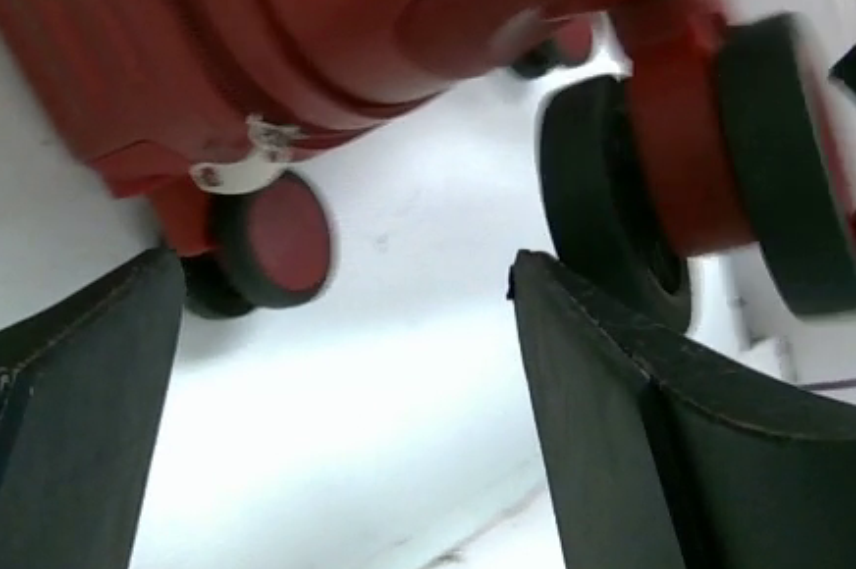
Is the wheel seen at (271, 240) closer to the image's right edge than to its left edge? no
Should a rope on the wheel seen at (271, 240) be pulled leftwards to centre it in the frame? no
